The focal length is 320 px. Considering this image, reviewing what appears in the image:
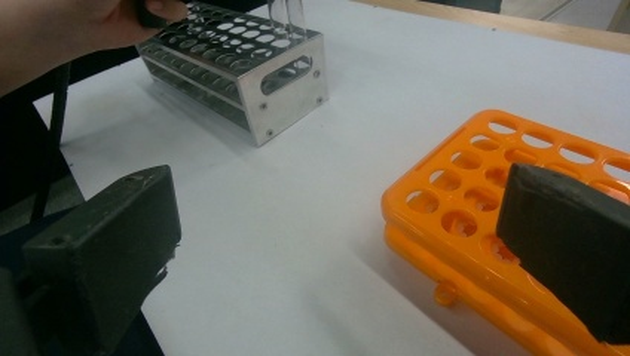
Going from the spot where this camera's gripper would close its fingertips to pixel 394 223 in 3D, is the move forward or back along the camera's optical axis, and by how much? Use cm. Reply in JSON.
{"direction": "forward", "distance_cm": 7.0}

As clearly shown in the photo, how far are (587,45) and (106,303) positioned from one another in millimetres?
543

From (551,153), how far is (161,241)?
0.216 metres

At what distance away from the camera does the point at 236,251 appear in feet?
0.765

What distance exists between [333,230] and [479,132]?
4.72 inches

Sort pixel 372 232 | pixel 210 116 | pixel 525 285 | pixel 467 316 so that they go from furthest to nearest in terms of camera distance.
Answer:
pixel 210 116, pixel 372 232, pixel 467 316, pixel 525 285

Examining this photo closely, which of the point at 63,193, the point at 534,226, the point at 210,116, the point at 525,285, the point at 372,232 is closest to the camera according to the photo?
the point at 534,226

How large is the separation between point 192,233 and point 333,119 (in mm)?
173

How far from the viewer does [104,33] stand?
0.279 m

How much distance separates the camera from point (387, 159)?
0.279 metres

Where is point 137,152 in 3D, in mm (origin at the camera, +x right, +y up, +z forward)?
(-185, 27, 335)

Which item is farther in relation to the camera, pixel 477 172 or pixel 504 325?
pixel 477 172

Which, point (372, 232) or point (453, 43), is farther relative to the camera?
point (453, 43)

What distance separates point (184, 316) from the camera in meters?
0.204

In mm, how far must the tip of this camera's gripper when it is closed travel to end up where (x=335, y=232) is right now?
126

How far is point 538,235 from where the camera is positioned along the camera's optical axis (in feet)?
0.240

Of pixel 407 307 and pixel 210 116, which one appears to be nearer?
pixel 407 307

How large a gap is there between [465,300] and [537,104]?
22.9 cm

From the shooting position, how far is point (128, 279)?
66 millimetres

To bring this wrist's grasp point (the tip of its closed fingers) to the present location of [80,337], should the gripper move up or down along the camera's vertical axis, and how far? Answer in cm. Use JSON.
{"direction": "down", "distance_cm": 2.2}

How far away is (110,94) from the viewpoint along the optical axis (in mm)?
437

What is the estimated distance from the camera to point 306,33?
12.16 inches

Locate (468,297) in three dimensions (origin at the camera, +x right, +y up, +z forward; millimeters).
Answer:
(80, -62, 166)

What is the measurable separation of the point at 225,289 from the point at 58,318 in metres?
0.165

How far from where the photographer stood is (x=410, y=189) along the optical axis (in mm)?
188

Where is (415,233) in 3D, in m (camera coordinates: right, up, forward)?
(0.054, -0.030, 0.172)

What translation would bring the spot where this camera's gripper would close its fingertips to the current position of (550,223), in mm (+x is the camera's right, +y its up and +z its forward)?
(43, -3, -43)
